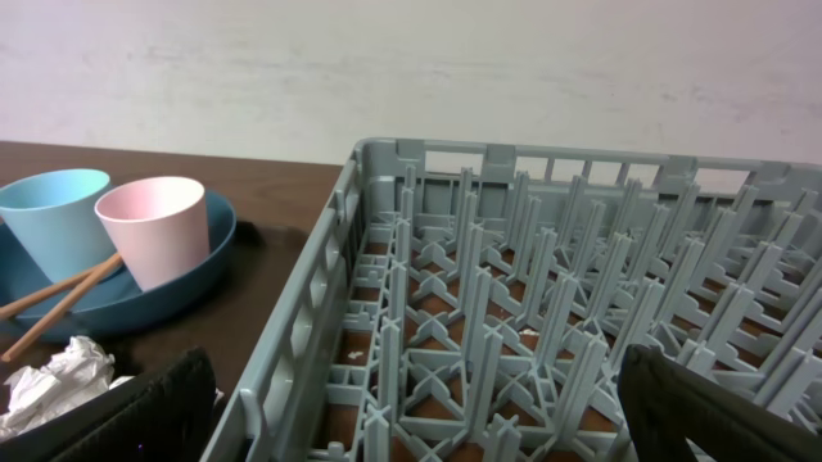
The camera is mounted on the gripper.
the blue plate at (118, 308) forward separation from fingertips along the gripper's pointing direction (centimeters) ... 16.1
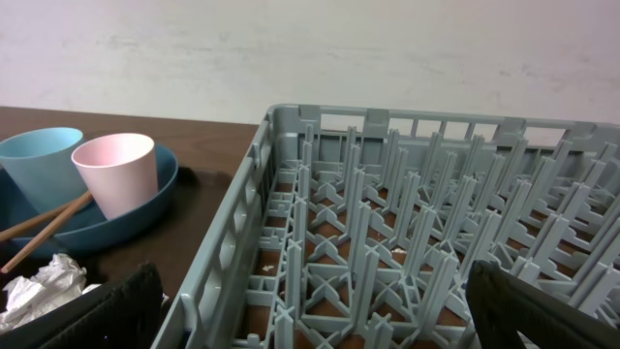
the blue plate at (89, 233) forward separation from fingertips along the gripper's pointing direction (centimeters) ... 16.1
